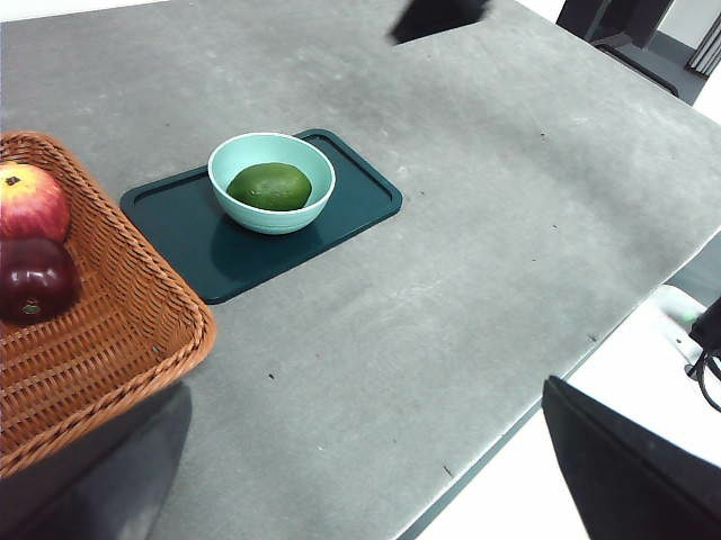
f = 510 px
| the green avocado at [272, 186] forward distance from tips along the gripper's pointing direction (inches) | 15.4 |
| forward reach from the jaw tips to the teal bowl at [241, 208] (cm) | 35.8 |
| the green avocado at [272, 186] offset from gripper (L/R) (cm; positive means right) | -9.6 |
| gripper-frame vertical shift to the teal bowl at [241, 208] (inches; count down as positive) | 1.6 |
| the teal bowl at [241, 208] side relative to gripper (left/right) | left |
